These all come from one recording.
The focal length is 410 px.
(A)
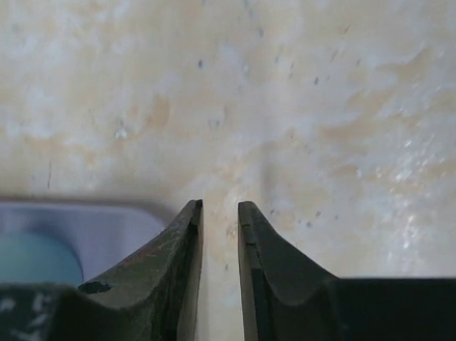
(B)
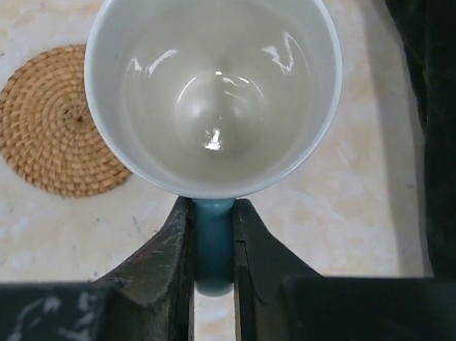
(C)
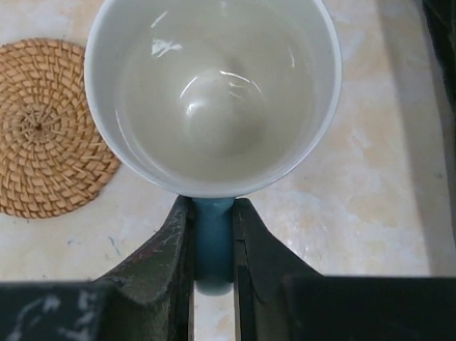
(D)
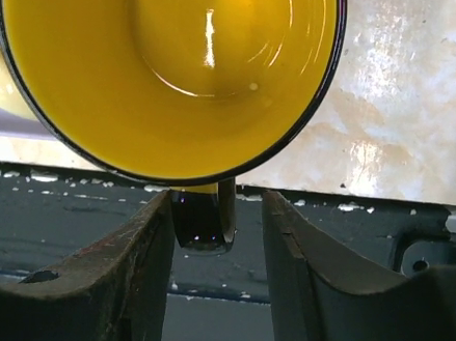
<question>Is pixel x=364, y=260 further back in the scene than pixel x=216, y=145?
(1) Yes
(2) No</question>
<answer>2</answer>
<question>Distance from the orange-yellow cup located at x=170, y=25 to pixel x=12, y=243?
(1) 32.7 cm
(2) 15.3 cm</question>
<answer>2</answer>
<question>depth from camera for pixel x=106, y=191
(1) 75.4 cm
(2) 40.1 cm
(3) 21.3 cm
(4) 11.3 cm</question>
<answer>3</answer>
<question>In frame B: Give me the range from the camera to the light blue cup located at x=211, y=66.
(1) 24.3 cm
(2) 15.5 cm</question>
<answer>2</answer>
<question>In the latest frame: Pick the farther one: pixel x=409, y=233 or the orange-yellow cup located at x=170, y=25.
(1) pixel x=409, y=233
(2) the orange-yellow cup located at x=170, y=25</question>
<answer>1</answer>
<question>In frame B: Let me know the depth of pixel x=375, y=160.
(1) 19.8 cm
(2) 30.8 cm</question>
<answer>2</answer>
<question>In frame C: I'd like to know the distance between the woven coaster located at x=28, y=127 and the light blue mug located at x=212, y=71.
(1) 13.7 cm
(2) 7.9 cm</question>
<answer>1</answer>
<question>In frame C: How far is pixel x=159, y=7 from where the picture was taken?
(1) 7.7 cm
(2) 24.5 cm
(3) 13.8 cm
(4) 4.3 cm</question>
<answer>3</answer>
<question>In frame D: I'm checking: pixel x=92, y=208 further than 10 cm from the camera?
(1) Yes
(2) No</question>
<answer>1</answer>
